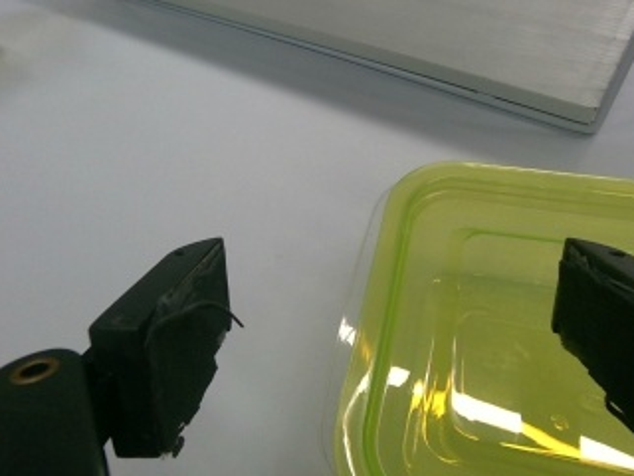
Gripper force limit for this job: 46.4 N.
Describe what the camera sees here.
Two black gripper fingers reach in from the left and right over a pale, plain surface. A see-through yellow-green plastic item with rounded corners sits at the lower right, with bright light reflecting off it. Part of a flat silver-grey object with a straight edge shows along the top.
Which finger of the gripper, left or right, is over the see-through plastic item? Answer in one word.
Right
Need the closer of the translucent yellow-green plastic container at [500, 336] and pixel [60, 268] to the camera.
The translucent yellow-green plastic container at [500, 336]
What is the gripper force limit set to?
The gripper force limit is set to 46.4 N.
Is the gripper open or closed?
It is open.
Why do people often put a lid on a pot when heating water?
A lid keeps the heat in, so the water boils sooner.
